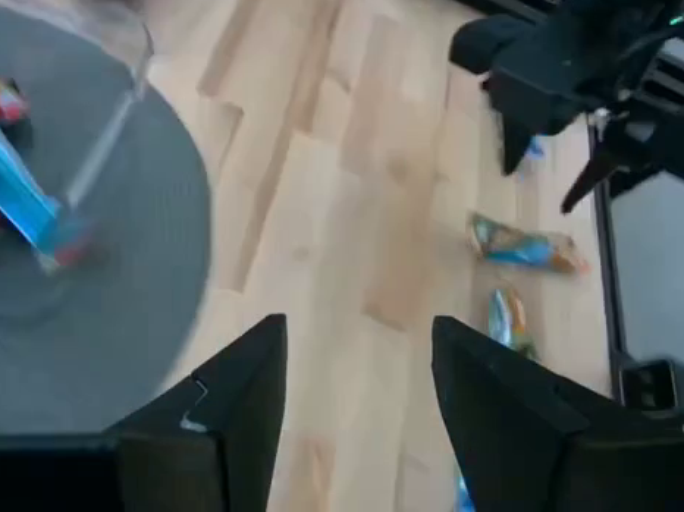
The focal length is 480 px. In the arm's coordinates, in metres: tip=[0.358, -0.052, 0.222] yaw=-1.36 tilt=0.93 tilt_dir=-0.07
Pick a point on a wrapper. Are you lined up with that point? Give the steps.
Wrapper: pixel (539, 250)
Going straight down, the gripper lands at: (216, 454)
Offset right in the image: about 0.255 m
Offset up in the image: about 0.169 m
Image right, in the arm's axes = (cos(yaw), sin(yaw)) = (cos(-1.36), sin(-1.36)) = (0.209, -0.978)
Image up, in the arm's axes = (-sin(yaw), cos(yaw)) = (0.978, 0.209)
Move = offset right * image right + offset up * image up = 0.255 * (0.209, -0.978) + 0.169 * (0.978, 0.209) = (0.219, -0.214) m
New position = tip + move = (0.358, -0.052) + (0.219, -0.214) = (0.577, -0.266) m
Distance to move = sqrt(0.219^2 + (-0.214)^2) = 0.306 m
Lined up (within 0.02 m)? 0.306 >= 0.02, so no
